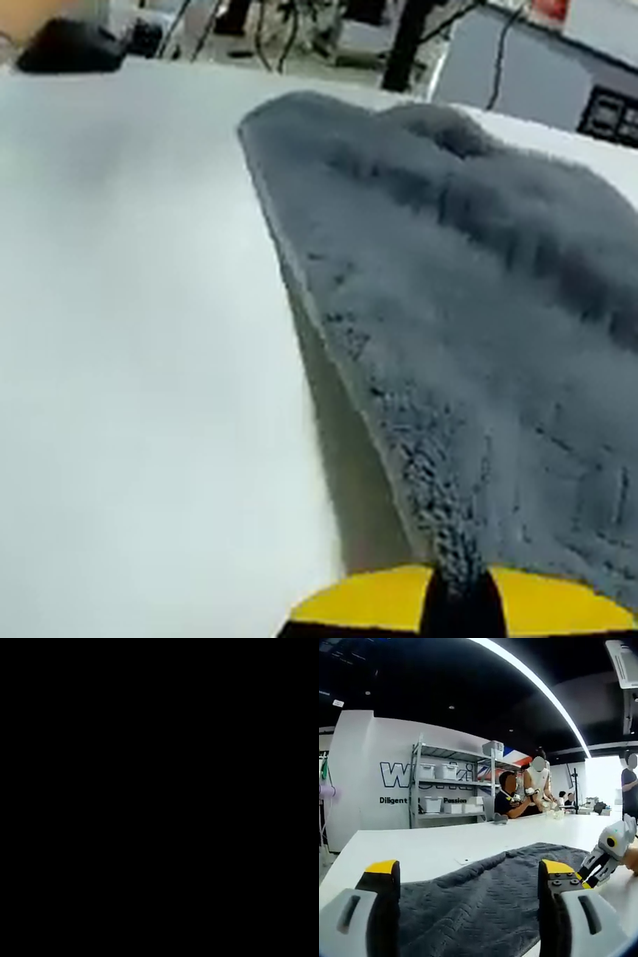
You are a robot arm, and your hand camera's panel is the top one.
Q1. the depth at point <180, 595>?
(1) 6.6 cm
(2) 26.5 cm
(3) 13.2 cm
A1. (3)

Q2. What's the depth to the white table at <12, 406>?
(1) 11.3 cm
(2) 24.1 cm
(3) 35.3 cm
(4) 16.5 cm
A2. (4)

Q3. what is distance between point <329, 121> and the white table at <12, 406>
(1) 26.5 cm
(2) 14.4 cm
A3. (1)

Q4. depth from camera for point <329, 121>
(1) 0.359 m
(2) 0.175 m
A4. (1)

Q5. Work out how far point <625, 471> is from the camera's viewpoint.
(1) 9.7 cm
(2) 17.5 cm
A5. (2)

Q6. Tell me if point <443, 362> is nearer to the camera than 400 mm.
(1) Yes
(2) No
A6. (1)

